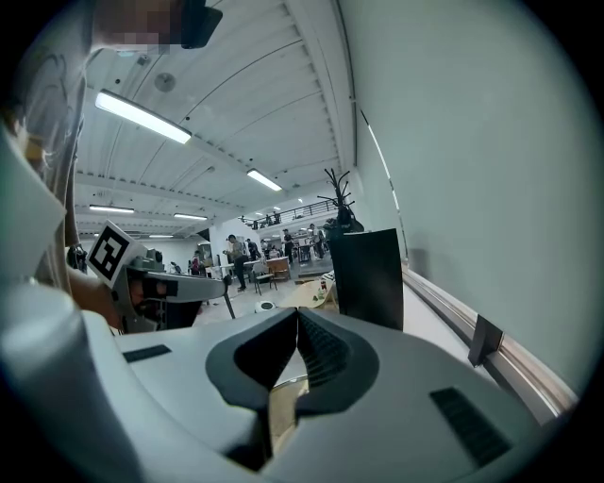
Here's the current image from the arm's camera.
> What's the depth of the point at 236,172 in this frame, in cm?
About 301.1 cm.
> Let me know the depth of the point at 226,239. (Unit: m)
About 4.892 m.
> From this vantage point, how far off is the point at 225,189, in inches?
About 145.3 in.
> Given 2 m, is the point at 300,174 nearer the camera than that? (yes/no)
No.
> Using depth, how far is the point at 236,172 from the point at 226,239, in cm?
About 275.3 cm.
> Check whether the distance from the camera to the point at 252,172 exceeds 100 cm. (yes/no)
Yes.
